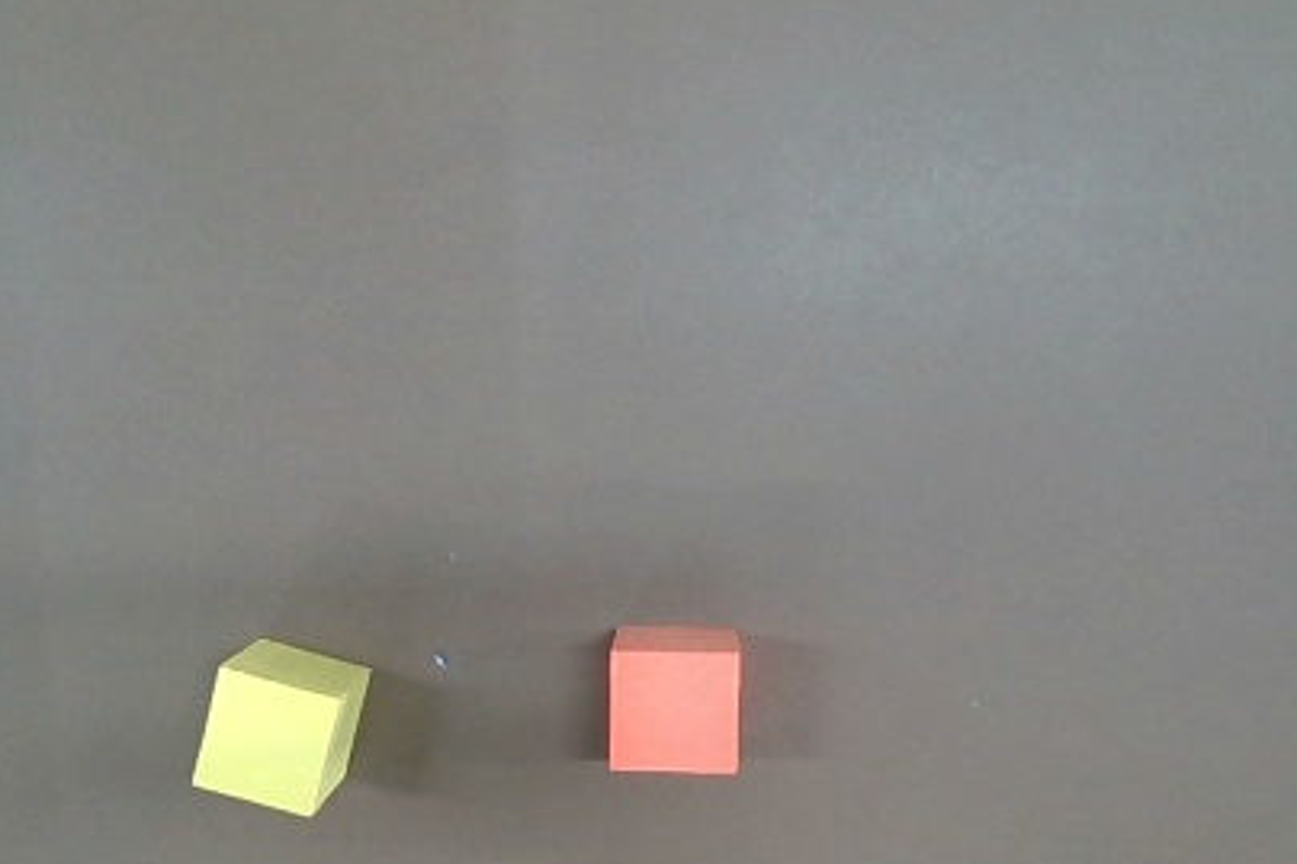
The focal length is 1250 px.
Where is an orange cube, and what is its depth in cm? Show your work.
Pixel: (675, 705)
Endpoints: (675, 627), (675, 772)
Size in the image = 772 - 627 = 145 px
Real size: about 7.1 cm
Distance = focal length * real size / size in the image = 1250 * 7.1 / 145 = 61.2 cm
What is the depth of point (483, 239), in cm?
61.7
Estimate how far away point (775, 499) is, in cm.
63.9
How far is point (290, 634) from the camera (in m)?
0.648
